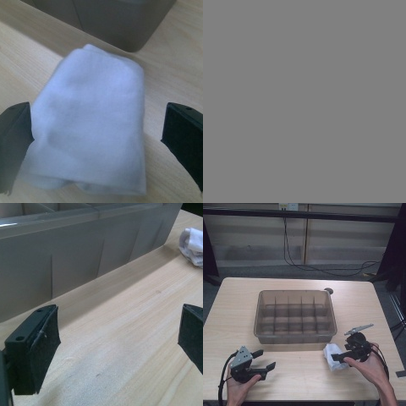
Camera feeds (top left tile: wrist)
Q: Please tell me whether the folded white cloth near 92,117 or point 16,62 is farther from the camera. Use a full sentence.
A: Between the folded white cloth near 92,117 and point 16,62, the one lying at greater depth is point 16,62.
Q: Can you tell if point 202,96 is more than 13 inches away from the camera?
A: No
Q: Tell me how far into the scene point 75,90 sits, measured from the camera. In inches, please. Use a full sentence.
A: From the lens, point 75,90 is about 6 inches away.
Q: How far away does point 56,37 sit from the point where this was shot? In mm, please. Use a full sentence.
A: The range from the camera to point 56,37 is 178 millimeters.
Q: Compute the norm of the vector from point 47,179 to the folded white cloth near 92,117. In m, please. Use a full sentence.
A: Going straight from point 47,179 to the folded white cloth near 92,117 covers 0.06 meters.
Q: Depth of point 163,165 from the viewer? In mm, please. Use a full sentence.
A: The distance from the camera to point 163,165 is 140 millimeters.
